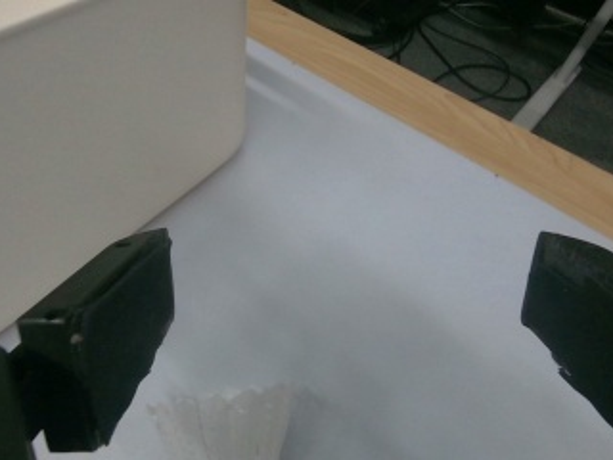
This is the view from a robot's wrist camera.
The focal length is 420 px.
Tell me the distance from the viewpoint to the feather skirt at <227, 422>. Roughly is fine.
Close to 20 cm.

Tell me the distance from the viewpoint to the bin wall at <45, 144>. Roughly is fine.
Close to 16 cm.

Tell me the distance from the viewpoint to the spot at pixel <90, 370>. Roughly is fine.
Close to 6 cm.

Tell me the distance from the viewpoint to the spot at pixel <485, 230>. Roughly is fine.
Close to 29 cm.

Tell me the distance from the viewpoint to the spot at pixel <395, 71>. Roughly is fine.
Close to 42 cm.

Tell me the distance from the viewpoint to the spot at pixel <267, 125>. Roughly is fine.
Close to 33 cm.

